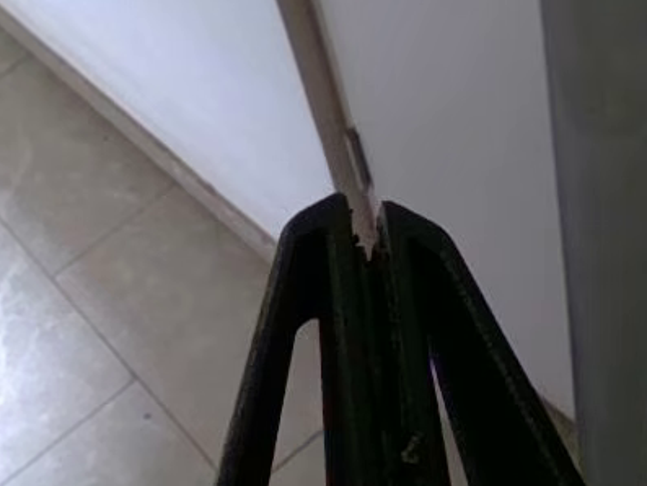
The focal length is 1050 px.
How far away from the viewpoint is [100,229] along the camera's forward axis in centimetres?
185.2

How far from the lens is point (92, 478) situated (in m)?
1.55

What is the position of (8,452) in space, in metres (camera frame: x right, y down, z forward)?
(-0.489, 0.323, 1.611)

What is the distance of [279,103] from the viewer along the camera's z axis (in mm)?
1242

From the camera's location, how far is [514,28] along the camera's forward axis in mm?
822

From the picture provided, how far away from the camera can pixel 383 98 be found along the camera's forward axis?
3.575ft

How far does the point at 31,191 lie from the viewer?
6.411 feet

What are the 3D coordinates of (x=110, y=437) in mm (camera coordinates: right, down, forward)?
(-326, 294, 1586)

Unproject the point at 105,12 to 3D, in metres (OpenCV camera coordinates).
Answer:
(-0.336, -0.353, 1.606)

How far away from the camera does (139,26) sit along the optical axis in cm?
151.0

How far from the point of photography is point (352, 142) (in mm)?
1211

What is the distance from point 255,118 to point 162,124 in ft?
1.42

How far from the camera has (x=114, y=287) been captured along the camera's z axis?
5.781ft
